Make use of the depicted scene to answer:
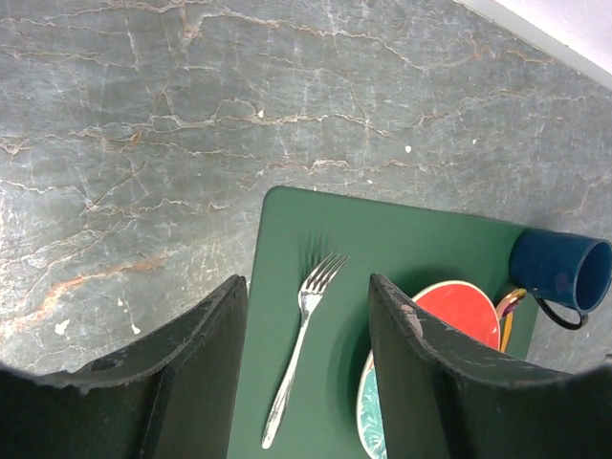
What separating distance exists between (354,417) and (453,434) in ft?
1.345

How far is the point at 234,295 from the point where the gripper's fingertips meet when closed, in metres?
0.033

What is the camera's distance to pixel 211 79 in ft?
0.972

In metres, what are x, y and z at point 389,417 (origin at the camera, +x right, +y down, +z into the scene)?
(0.022, 0.050, 0.108)

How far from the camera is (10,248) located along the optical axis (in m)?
0.254

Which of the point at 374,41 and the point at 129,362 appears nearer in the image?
the point at 129,362

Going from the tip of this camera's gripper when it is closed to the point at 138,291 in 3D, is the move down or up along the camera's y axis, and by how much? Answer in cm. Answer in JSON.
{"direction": "down", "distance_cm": 2.5}

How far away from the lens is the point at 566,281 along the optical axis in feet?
1.506

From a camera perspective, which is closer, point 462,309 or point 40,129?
point 40,129

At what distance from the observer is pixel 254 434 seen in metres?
0.374

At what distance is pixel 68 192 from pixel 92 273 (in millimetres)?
56

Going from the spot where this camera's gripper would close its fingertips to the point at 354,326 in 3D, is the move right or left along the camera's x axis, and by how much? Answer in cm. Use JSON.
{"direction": "right", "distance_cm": 4.8}

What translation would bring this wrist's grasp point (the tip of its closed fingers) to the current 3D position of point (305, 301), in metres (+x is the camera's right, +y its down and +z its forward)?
(0.000, 0.046, 0.222)

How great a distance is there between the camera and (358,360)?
1.381 ft

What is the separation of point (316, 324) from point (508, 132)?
31.6 centimetres

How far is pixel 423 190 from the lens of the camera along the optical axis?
1.389ft

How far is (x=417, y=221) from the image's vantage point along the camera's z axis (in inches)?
16.80

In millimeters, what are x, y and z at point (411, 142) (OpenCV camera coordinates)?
(104, -85, 403)

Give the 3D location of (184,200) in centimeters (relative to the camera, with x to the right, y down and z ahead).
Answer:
(-8.9, -2.1, 30.2)

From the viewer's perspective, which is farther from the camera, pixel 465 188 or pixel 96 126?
pixel 465 188

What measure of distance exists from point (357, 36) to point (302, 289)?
0.730 ft

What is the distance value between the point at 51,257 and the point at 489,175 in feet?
1.428

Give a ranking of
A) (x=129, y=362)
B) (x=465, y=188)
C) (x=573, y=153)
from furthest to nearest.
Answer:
1. (x=573, y=153)
2. (x=465, y=188)
3. (x=129, y=362)

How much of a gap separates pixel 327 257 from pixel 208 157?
0.458ft

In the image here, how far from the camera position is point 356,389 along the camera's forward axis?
1.400ft

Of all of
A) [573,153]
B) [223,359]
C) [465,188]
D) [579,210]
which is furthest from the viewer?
[579,210]

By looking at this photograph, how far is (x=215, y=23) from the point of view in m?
0.290
